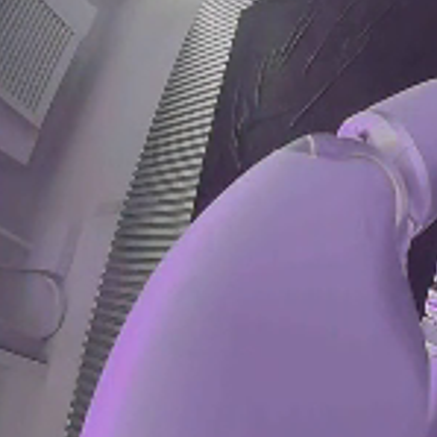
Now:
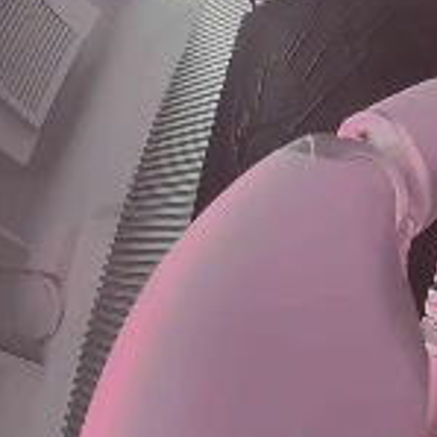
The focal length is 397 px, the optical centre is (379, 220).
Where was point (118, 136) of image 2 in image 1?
[118, 134]
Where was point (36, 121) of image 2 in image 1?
[35, 120]
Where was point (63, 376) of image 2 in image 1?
[65, 376]
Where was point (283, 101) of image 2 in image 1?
[282, 95]
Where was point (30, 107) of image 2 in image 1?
[30, 106]
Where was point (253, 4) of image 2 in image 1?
[251, 0]
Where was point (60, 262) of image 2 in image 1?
[61, 261]
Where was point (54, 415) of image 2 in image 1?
[56, 413]
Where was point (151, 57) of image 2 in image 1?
[149, 54]
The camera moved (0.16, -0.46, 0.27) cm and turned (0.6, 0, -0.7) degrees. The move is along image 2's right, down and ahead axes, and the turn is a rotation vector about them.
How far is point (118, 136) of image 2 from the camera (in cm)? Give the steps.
Same point in image 1: (118, 134)
Lens distortion: too large to triangulate
Depth by eye ≈ 171.0 cm
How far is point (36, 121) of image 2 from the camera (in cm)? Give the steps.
Same point in image 1: (35, 120)
Lens distortion: too large to triangulate
Depth by eye ≈ 144.2 cm
